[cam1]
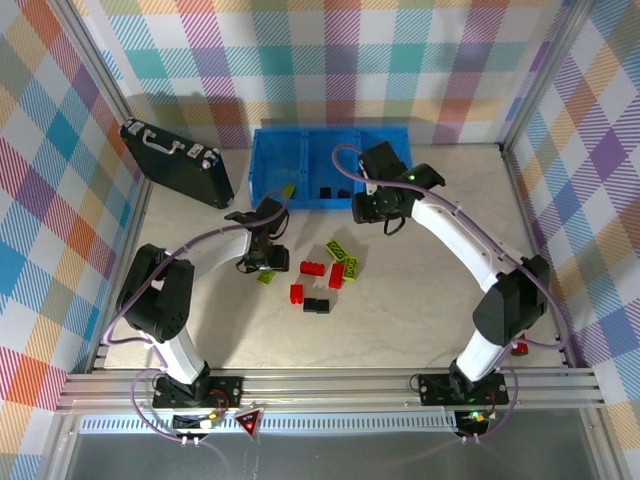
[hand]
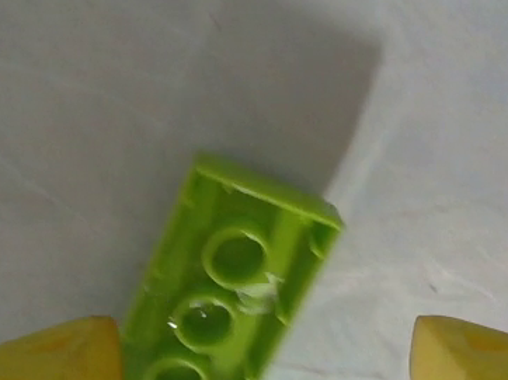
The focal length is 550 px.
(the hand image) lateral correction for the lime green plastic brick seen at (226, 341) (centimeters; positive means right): -0.8
